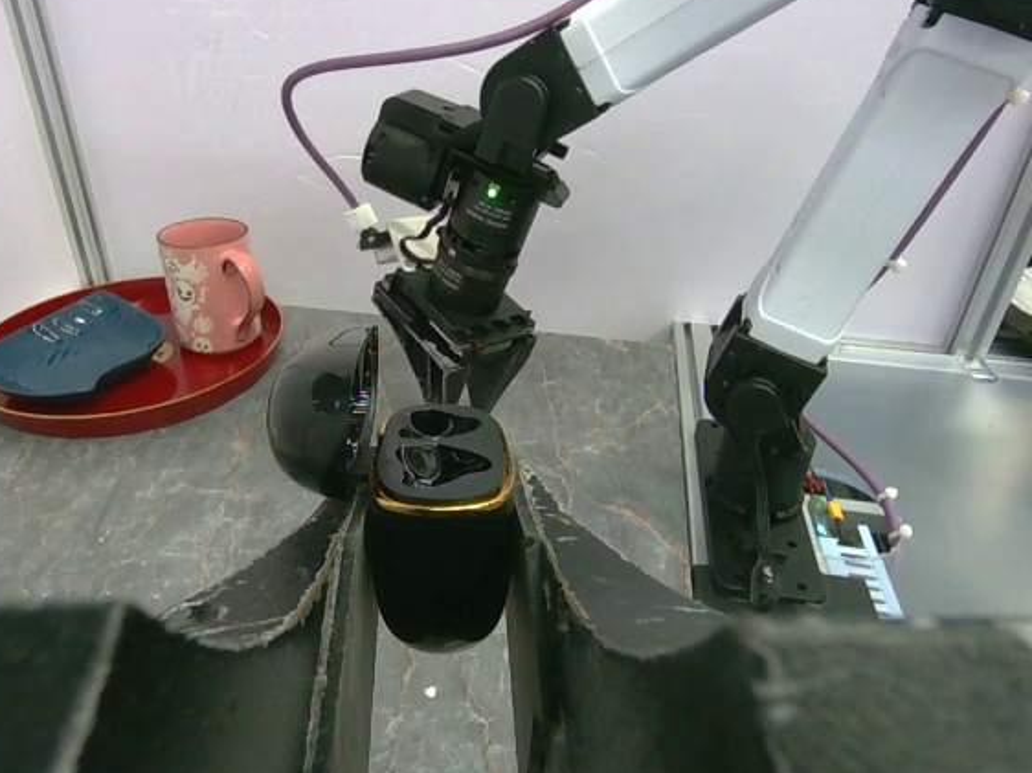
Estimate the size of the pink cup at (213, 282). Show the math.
True span ~ 13.7 cm
Opposite edges: (200, 219), (228, 350)
Span in the image = sqrt((228 - 200)**2 + (350 - 219)**2) = 134 px
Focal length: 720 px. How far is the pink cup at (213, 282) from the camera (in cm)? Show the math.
Depth = focal length * true span / span in the image = 720 * 13.7 / 134 = 73.6 cm
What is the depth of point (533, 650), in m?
0.09
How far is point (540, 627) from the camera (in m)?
0.08
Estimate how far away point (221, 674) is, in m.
0.04
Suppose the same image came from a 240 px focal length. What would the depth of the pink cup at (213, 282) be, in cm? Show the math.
Depth = focal length * true span / span in the image = 240 * 13.7 / 134 = 24.5 cm
